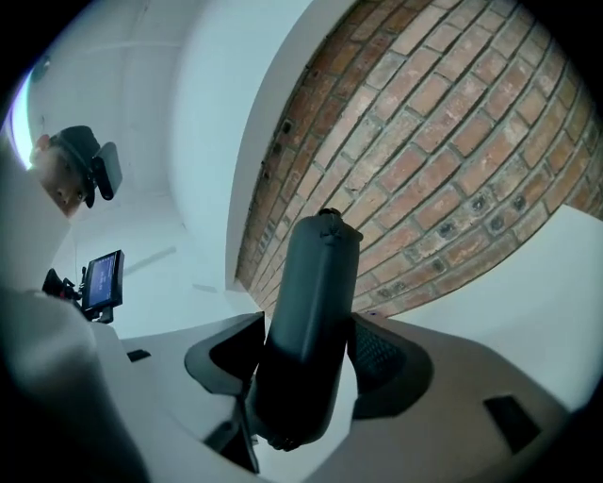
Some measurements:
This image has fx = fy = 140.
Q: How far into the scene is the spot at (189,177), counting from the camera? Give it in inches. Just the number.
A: 24.2
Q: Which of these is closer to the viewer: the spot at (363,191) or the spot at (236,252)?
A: spot at (363,191)
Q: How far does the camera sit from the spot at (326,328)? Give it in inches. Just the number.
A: 2.8
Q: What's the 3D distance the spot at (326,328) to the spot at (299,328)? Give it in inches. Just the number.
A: 0.6
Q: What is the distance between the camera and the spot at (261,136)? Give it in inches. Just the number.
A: 13.2
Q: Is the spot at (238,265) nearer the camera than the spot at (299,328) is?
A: no
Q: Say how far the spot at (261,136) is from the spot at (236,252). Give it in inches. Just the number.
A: 24.8
